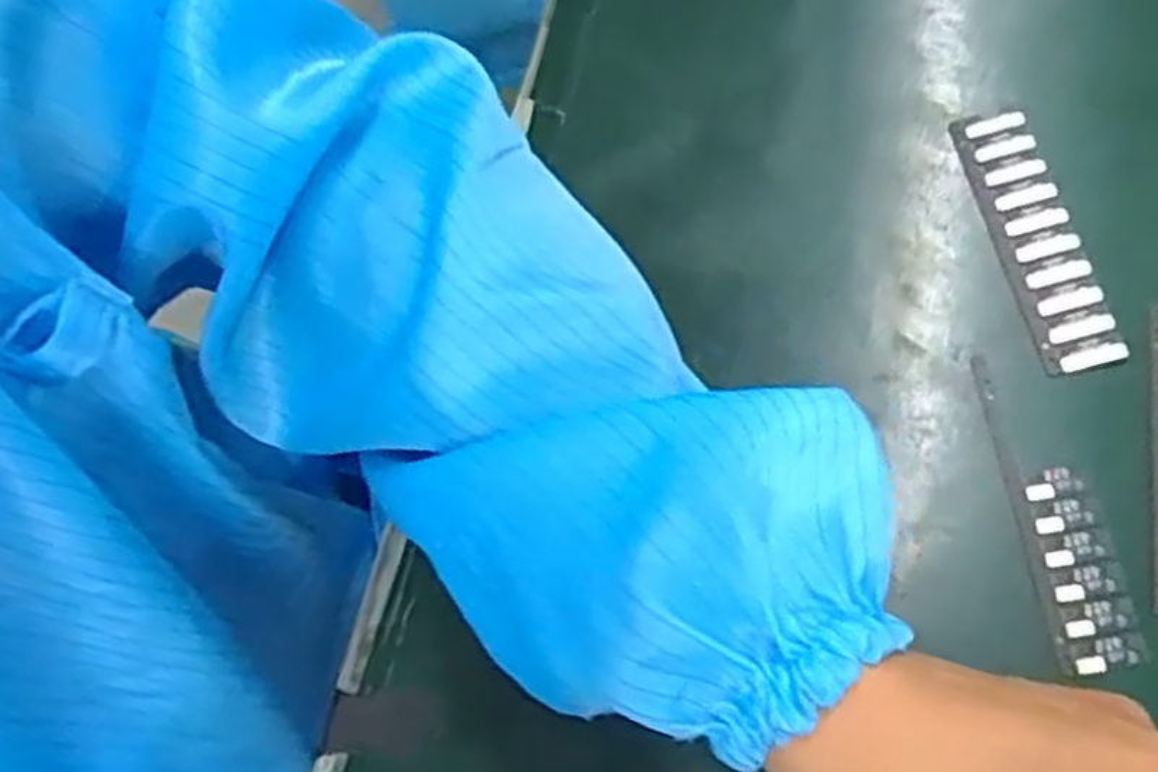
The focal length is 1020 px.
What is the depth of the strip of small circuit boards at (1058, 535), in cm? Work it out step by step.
Edges: (981, 355), (1088, 677)
Actual span ≈ 10.0 cm
Apparent span = √((1088 − 981)² + (677 − 355)²) = 339 px
Depth = focal length × actual span / apparent span = 1020 × 10.0 / 339 = 30.1 cm
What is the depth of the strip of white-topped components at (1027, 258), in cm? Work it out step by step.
Edges: (980, 115), (1089, 371)
Actual span ≈ 9.1 cm
Apparent span = √((1089 − 980)² + (371 − 115)²) = 278 px
Depth = focal length × actual span / apparent span = 1020 × 9.1 / 278 = 33.4 cm
